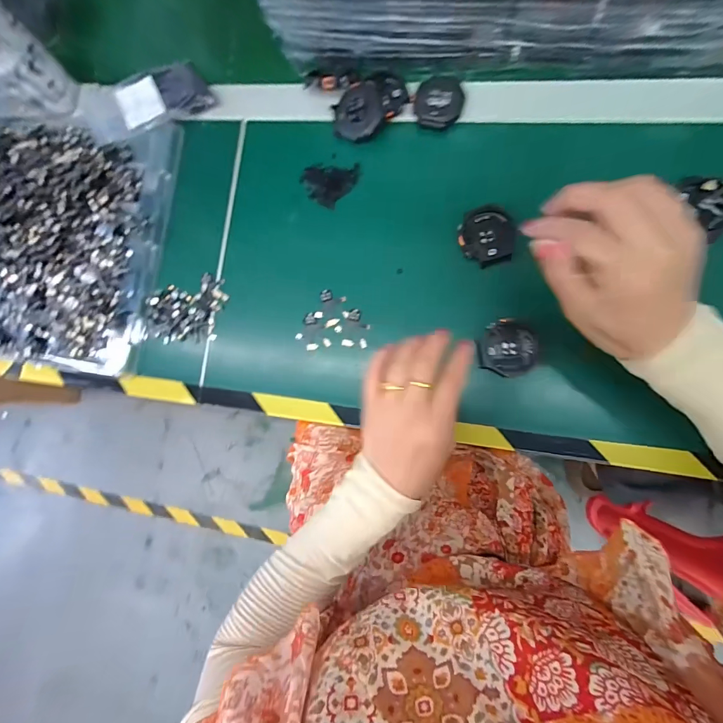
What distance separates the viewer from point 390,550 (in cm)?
38.3

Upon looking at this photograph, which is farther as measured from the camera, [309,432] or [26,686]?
[26,686]

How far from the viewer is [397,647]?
0.23 meters

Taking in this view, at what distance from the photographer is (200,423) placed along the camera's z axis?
1134 mm

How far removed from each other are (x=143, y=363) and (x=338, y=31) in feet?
1.24

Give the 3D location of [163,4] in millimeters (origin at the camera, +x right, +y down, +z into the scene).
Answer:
(-259, -467, 464)

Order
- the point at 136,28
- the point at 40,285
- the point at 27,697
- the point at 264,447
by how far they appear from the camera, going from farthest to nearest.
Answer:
the point at 27,697, the point at 264,447, the point at 136,28, the point at 40,285

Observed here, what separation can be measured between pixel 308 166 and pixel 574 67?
261 mm

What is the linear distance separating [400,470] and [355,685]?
0.408ft

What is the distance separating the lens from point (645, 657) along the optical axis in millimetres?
193

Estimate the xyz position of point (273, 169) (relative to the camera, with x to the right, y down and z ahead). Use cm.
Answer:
(-9.0, -19.7, 36.3)

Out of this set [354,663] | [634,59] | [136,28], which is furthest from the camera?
[136,28]

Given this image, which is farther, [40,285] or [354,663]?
[40,285]

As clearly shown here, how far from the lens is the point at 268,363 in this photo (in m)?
0.35

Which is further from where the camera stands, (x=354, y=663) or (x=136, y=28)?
(x=136, y=28)

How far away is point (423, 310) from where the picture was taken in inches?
15.15

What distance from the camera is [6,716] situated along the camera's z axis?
3.986 feet

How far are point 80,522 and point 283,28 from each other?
65.73 inches

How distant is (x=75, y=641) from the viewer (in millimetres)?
1317

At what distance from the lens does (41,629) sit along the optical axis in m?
1.29

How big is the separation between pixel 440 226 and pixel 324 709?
1.289 feet

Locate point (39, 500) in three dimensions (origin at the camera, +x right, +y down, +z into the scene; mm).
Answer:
(-1210, 520, 1333)

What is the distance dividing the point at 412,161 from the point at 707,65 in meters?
0.26
